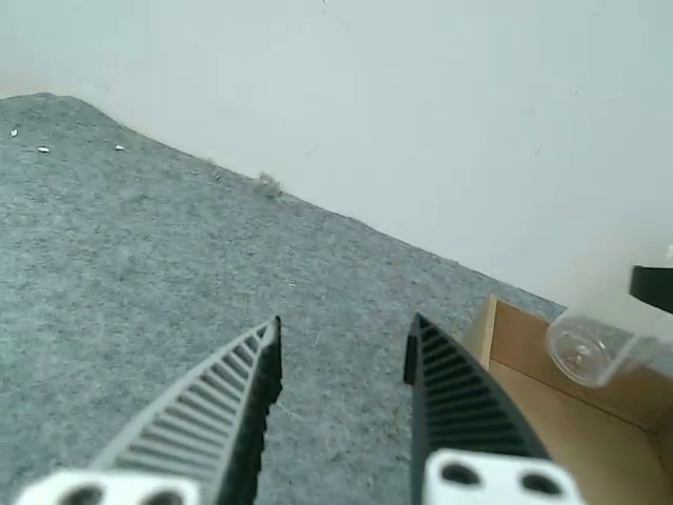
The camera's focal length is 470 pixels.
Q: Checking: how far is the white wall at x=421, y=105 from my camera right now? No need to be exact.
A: Measured from the camera, the white wall at x=421, y=105 is 444 mm away.
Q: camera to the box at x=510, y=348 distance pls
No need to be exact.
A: The distance between the camera and the box at x=510, y=348 comes out to 361 mm.
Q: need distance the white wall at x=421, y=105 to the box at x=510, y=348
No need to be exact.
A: The vector from the white wall at x=421, y=105 to the box at x=510, y=348 has a length of 233 mm.
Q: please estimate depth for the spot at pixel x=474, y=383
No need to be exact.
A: The distance from the camera to the spot at pixel x=474, y=383 is 106 mm.
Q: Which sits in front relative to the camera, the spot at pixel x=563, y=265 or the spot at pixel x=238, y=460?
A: The nearer to the camera, of the spot at pixel x=563, y=265 and the spot at pixel x=238, y=460, is the spot at pixel x=238, y=460.
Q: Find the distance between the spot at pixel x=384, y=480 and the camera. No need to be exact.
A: The spot at pixel x=384, y=480 appears at a camera distance of 263 mm.
